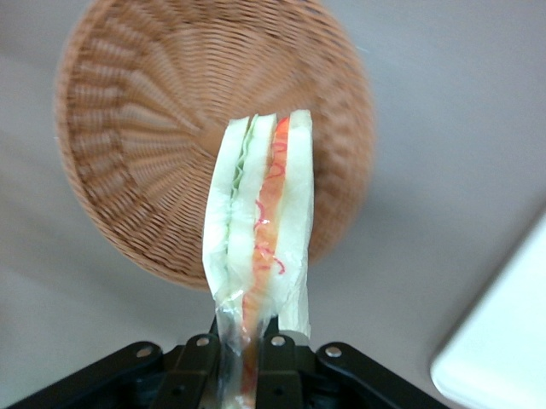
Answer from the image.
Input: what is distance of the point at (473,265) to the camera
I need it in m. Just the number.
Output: 0.343
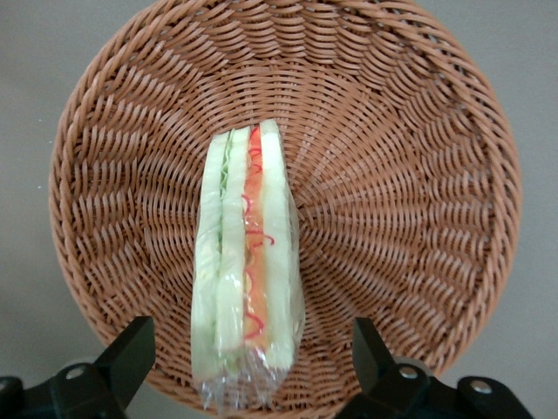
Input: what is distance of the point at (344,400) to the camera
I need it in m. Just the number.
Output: 0.240
